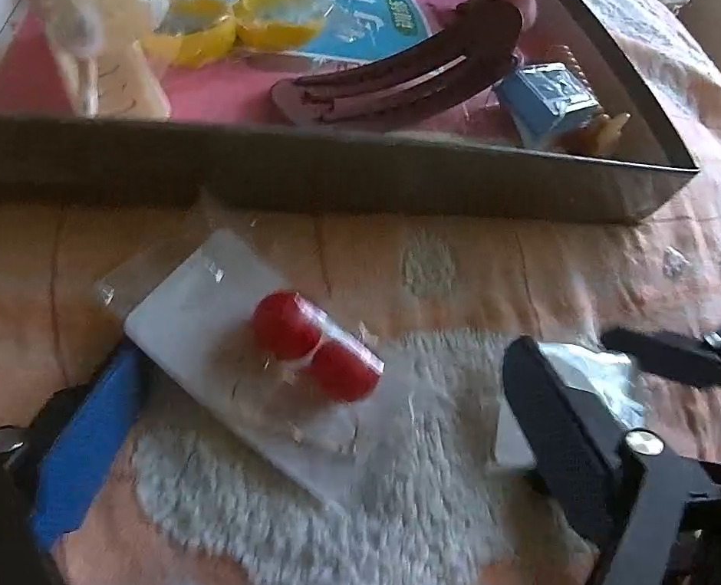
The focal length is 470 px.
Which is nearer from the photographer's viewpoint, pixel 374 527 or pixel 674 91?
pixel 374 527

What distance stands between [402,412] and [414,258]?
0.162ft

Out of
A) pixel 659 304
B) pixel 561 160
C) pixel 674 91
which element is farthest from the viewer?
pixel 674 91

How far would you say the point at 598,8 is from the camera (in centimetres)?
33.0

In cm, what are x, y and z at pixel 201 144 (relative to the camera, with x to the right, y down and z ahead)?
(-3.8, -3.4, 10.3)

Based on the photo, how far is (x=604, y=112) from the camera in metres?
0.210

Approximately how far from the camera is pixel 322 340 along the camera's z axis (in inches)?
4.39

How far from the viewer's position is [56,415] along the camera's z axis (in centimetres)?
7.4

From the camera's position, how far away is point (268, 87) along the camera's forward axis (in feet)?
0.510

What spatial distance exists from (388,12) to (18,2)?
0.579 feet

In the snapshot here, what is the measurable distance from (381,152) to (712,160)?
30.4cm

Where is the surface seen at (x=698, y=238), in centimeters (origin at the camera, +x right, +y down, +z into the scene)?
(19.2, -2.1, 21.6)

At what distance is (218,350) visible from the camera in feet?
0.365

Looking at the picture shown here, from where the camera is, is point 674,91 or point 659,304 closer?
point 659,304

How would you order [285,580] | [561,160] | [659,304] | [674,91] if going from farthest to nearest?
[674,91], [659,304], [561,160], [285,580]

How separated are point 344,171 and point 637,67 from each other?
300 millimetres

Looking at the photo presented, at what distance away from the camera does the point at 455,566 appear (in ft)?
0.388

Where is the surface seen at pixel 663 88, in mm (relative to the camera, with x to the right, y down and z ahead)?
(244, -147, 290)

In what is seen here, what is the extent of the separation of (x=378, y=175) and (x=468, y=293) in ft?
0.170

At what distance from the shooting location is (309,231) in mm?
139

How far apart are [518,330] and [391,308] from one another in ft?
0.157

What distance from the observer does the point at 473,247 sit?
0.526ft

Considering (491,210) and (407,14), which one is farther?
(407,14)
